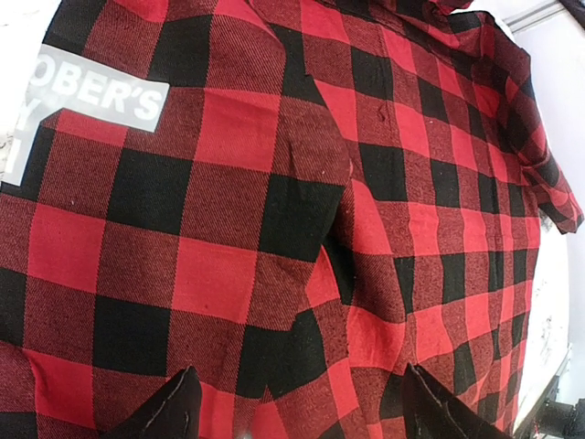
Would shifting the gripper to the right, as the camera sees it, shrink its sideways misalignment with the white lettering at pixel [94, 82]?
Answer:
no
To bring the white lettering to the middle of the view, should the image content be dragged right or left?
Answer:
right
